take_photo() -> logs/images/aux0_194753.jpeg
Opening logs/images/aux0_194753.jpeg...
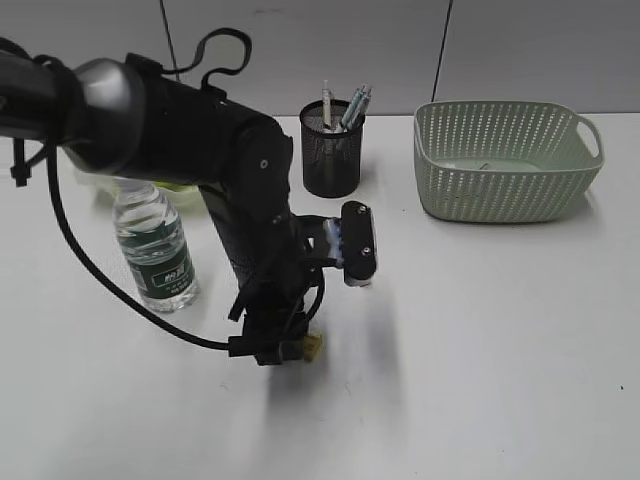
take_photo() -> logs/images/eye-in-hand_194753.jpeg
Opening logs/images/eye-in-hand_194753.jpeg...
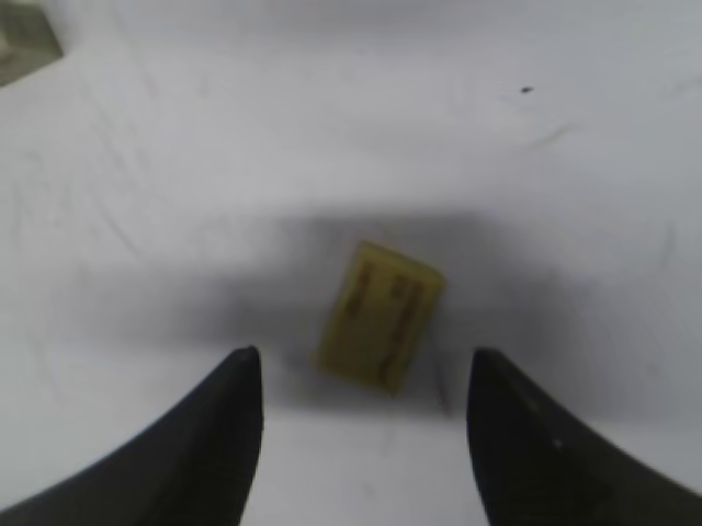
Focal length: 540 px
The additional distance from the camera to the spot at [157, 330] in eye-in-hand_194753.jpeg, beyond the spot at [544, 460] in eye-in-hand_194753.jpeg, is 6.9 centimetres.
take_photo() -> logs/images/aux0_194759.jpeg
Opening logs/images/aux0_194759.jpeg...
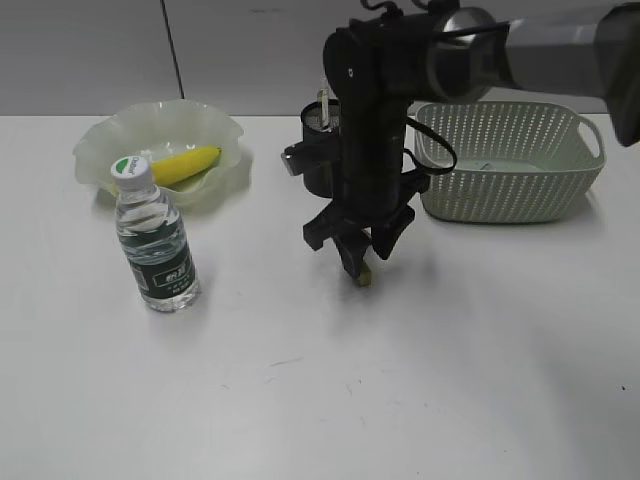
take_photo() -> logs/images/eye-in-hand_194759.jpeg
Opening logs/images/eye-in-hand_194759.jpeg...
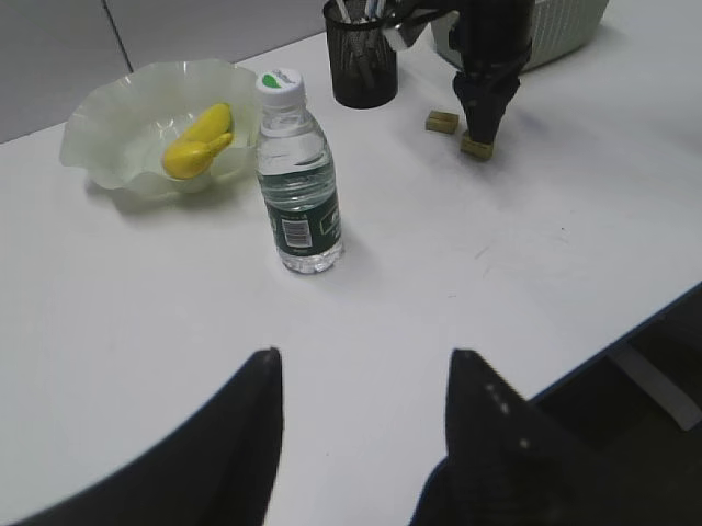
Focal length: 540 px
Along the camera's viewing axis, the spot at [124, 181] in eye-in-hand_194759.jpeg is 55.7 centimetres out.
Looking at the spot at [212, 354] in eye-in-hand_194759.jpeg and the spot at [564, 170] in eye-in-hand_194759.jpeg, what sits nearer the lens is the spot at [212, 354] in eye-in-hand_194759.jpeg.
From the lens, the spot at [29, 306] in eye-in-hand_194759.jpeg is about 46.5 centimetres away.
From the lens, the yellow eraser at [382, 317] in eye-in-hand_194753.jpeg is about 13.6 centimetres away.
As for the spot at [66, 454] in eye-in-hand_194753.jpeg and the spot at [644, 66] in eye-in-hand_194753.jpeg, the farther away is the spot at [66, 454] in eye-in-hand_194753.jpeg.
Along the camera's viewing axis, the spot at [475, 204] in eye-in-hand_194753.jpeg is 13.6 centimetres out.
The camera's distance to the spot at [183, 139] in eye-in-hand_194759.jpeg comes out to 53.8 centimetres.
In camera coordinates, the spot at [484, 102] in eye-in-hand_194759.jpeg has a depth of 46.8 centimetres.
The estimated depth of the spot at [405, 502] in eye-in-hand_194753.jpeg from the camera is 15.6 centimetres.
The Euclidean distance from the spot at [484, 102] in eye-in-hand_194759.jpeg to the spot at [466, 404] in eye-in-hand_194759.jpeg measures 40.8 centimetres.
